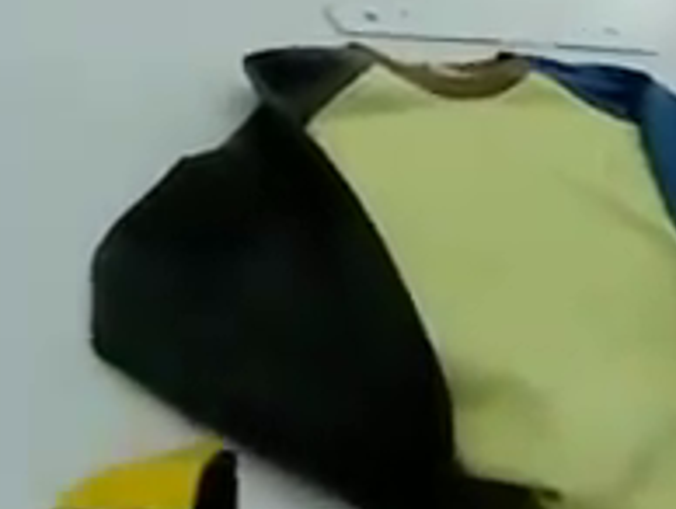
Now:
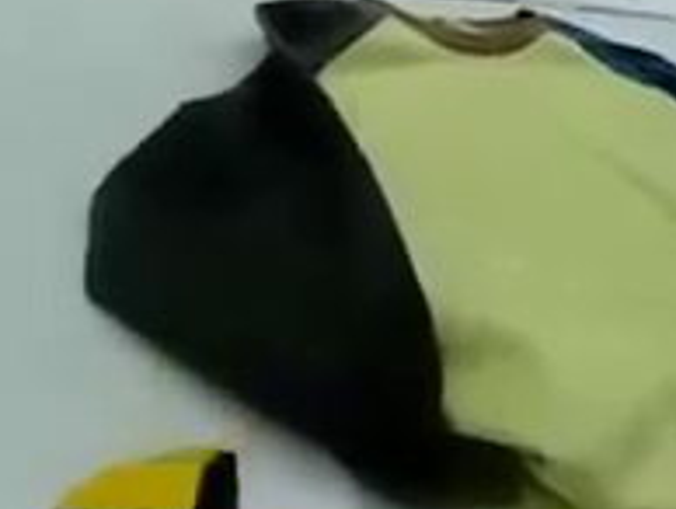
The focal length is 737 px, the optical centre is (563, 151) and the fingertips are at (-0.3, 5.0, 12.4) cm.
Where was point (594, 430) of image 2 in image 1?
[601, 465]
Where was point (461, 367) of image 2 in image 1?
[470, 410]
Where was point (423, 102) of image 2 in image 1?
[414, 149]
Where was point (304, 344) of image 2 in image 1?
[314, 392]
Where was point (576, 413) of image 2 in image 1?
[583, 449]
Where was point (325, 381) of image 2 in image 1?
[337, 427]
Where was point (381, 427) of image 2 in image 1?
[395, 470]
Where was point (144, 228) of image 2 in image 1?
[148, 283]
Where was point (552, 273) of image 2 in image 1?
[549, 313]
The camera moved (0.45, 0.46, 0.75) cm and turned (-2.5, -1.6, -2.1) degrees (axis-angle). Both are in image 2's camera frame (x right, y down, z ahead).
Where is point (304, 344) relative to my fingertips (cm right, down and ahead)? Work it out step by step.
Same point in image 1: (314, 392)
Lens distortion: too large to triangulate
Depth by eye ≈ 20.0 cm
Right of the camera ≈ -7.5 cm
Down from the camera ≈ 5.6 cm
From the fingertips = (right, down, depth) - fingertips = (-7.5, 5.6, 20.0) - (-0.3, 5.0, 12.4) = (-7.2, 0.6, 7.6) cm
Would closing now pinch that exact spot? no
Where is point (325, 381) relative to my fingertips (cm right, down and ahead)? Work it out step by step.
Same point in image 1: (337, 427)
Lens distortion: too large to triangulate
Depth by eye ≈ 19.5 cm
Right of the camera ≈ -6.8 cm
Down from the camera ≈ 6.6 cm
From the fingertips = (right, down, depth) - fingertips = (-6.8, 6.6, 19.5) - (-0.3, 5.0, 12.4) = (-6.5, 1.6, 7.1) cm
Would closing now pinch that exact spot? no
